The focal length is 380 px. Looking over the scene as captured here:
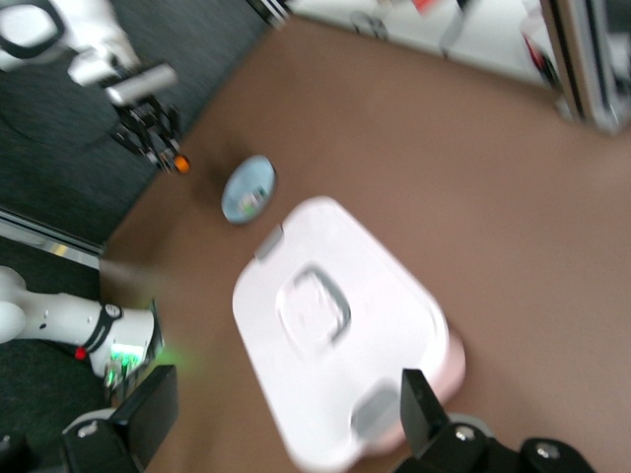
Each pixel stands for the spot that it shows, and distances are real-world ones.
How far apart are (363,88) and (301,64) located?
33.6cm

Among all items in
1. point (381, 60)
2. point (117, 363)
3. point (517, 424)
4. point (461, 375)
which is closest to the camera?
point (517, 424)

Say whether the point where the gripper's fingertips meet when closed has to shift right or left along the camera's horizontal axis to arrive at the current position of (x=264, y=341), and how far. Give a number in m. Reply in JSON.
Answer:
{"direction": "left", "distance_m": 0.065}

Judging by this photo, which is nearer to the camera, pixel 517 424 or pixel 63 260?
pixel 517 424

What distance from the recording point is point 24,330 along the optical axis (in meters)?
0.801

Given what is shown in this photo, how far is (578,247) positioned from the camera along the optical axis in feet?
1.548

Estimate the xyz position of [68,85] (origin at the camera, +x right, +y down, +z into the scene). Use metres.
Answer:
(-0.842, -0.518, 1.276)

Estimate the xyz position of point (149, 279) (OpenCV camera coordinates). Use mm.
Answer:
(-526, 128, 1187)

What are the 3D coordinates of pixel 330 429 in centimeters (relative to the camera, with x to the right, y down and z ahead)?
(1.4, 20.9, 41.6)

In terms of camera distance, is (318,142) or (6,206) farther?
(6,206)

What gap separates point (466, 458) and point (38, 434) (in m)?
1.127

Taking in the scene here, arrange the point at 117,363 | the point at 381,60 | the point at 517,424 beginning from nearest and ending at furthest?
the point at 517,424 → the point at 381,60 → the point at 117,363

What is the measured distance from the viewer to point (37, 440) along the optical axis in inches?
34.45

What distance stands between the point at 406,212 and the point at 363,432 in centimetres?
38.1

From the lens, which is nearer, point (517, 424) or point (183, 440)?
point (517, 424)

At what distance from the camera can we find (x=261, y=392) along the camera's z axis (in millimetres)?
706

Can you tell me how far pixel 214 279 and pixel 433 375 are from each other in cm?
69.3

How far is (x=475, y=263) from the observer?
1.793 ft

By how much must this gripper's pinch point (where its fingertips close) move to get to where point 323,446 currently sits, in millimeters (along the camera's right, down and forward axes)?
(17, 166, 247)

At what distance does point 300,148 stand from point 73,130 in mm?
927

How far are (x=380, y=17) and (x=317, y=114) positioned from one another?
297 mm

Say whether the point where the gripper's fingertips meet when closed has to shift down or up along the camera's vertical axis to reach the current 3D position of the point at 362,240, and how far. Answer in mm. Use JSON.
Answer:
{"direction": "up", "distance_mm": 56}

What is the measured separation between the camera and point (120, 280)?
1.333m

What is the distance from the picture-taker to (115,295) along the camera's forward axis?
1.307 metres

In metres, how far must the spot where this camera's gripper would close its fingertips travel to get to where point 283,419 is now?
0.341

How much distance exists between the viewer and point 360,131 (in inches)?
32.75

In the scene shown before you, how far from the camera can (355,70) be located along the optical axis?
944 millimetres
